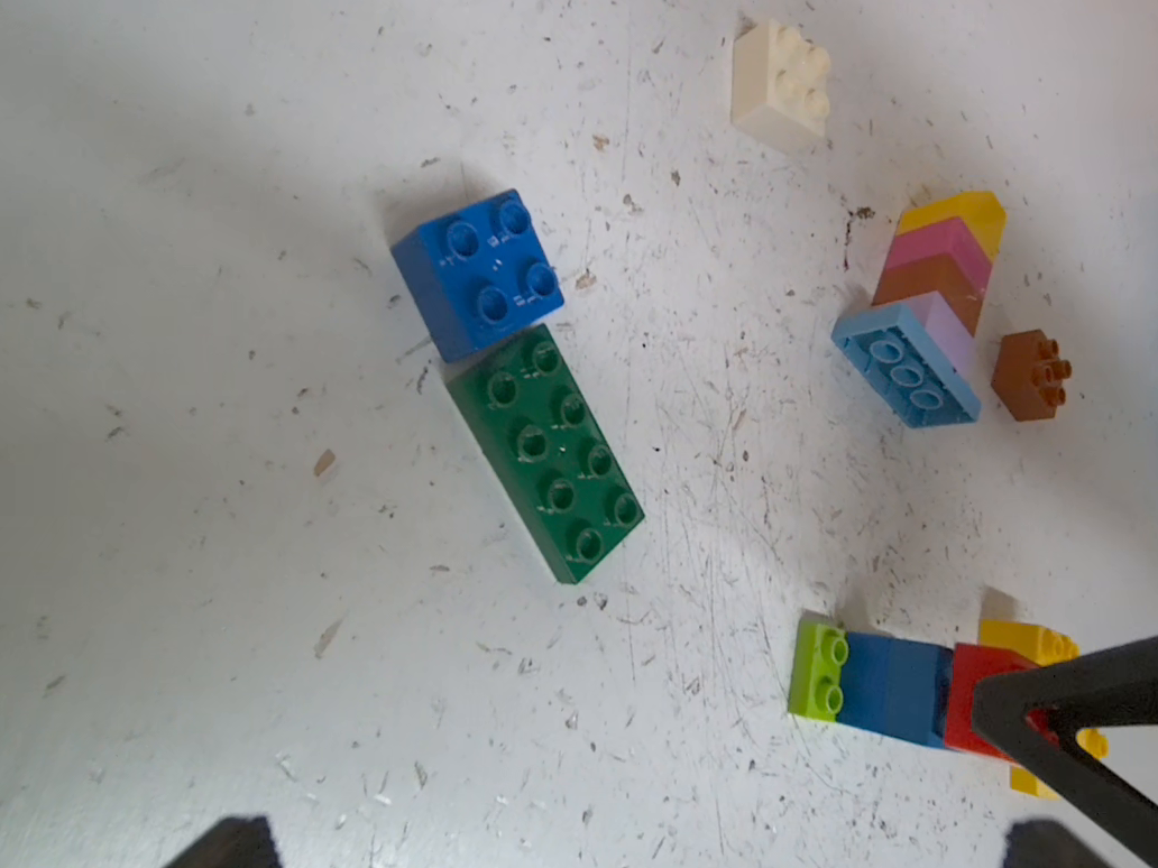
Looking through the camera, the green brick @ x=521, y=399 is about 20.4 centimetres away.
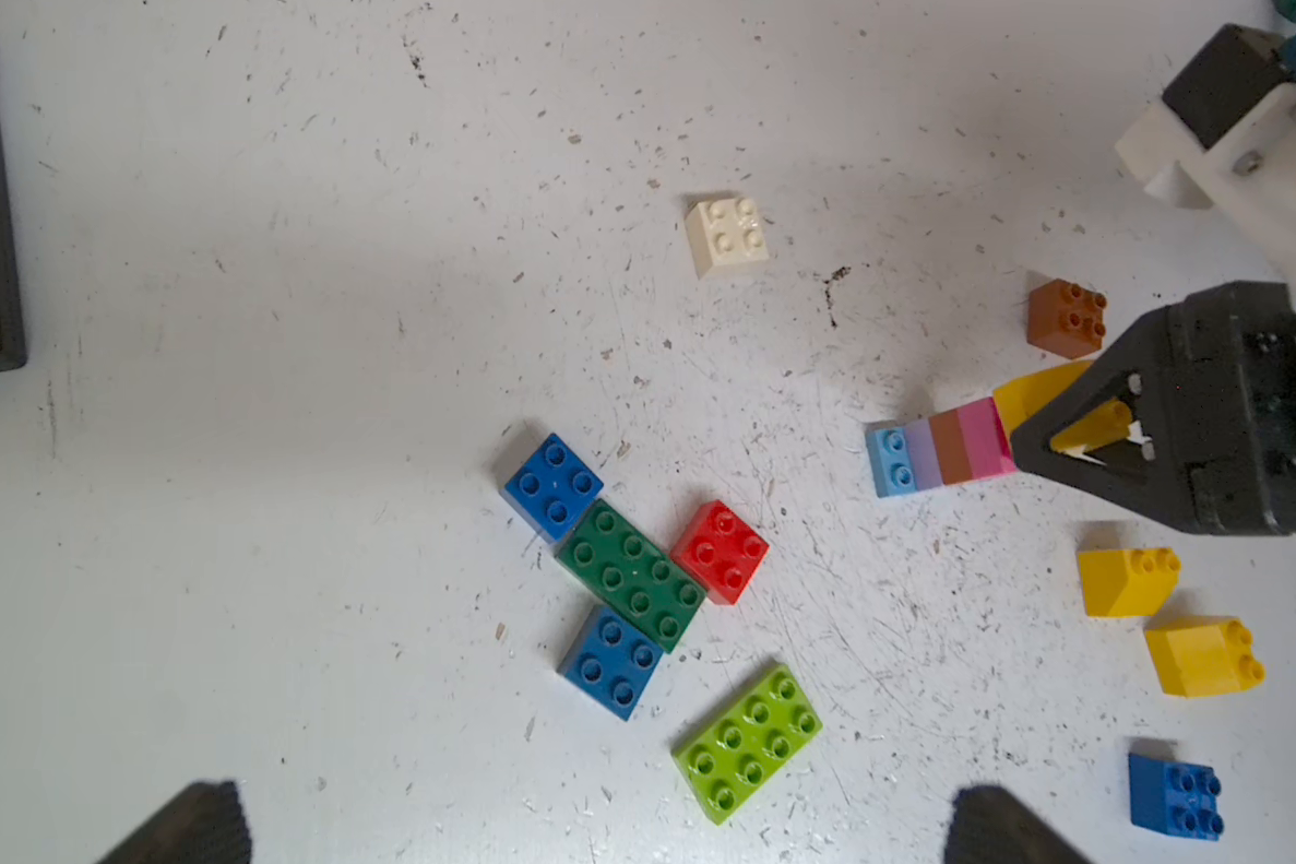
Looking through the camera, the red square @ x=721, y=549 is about 32.5 centimetres away.
